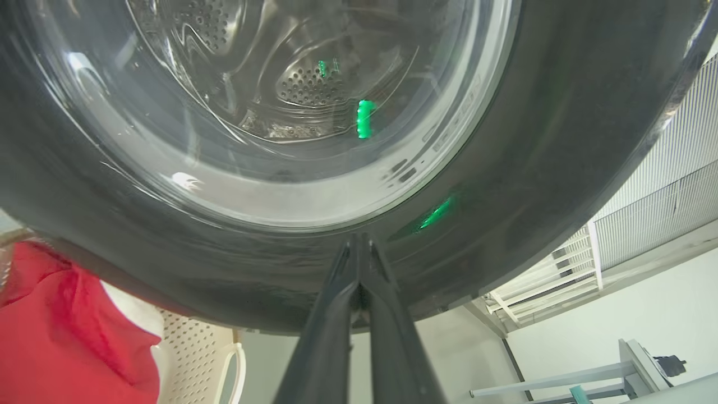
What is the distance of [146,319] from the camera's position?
345 millimetres

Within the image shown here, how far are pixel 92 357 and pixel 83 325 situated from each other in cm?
3.6

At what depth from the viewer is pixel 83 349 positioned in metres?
0.270

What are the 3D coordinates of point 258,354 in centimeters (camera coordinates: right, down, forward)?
(-21.4, 33.9, 57.4)

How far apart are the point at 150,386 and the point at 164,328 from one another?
0.306 ft

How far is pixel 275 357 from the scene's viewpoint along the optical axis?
60.1 centimetres

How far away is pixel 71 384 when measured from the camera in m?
0.239

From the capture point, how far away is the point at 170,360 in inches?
16.30

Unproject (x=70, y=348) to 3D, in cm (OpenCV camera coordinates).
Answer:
(-30.0, 15.9, 26.3)

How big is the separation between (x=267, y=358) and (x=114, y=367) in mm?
353

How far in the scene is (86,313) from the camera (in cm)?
28.7

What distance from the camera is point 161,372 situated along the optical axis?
1.346ft

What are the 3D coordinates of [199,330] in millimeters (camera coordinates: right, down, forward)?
(-238, 201, 398)

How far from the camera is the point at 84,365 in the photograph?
261mm

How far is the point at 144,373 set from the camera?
31.0cm
